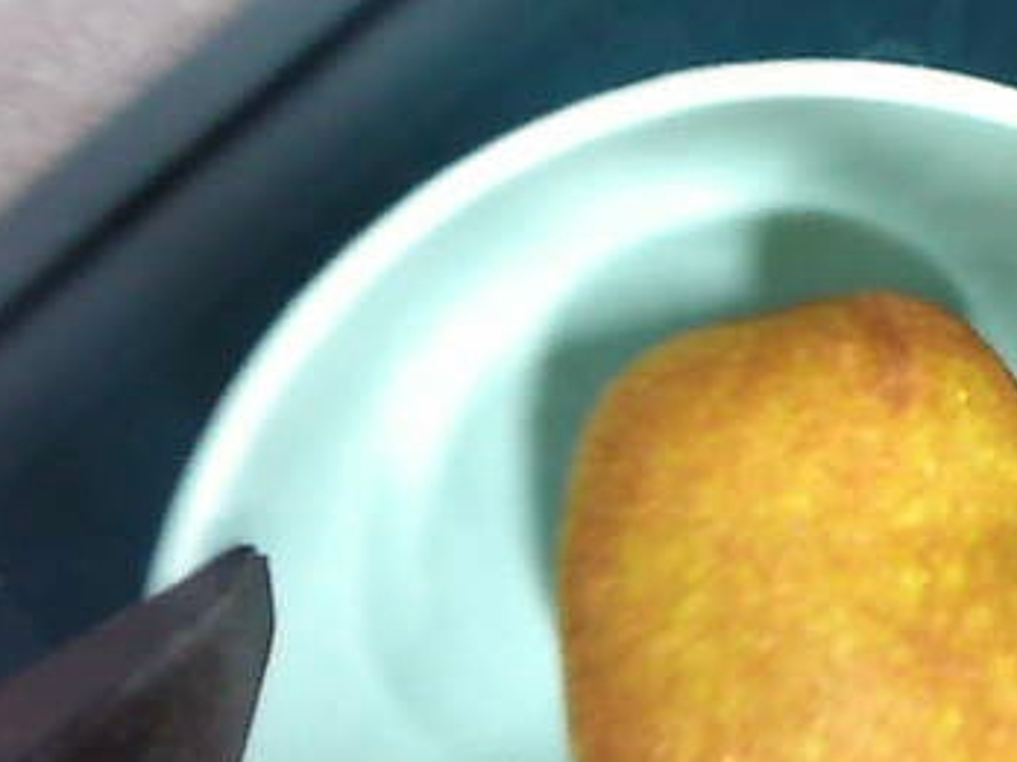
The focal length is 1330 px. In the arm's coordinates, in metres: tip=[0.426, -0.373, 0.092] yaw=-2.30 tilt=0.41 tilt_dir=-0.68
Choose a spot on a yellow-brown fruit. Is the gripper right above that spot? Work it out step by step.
Yellow-brown fruit: pixel (830, 619)
Spot straight below the gripper: (723, 560)
Offset right in the image ~ 0.010 m
Offset up in the image ~ -0.006 m
Image right, in the arm's axes = (cos(yaw), sin(yaw)) = (cos(-2.30), sin(-2.30)) = (-0.666, -0.746)
Image up, in the arm's axes = (-sin(yaw), cos(yaw)) = (0.746, -0.666)
Move = offset right * image right + offset up * image up = 0.010 * (-0.666, -0.746) + (-0.006) * (0.746, -0.666) = (-0.011, -0.003) m
New position = tip + move = (0.426, -0.373) + (-0.011, -0.003) = (0.415, -0.376) m
Distance to move = sqrt((-0.011)**2 + (-0.003)**2) = 0.011 m
Lined up (within 0.02 m)? 0.011 < 0.02, so yes
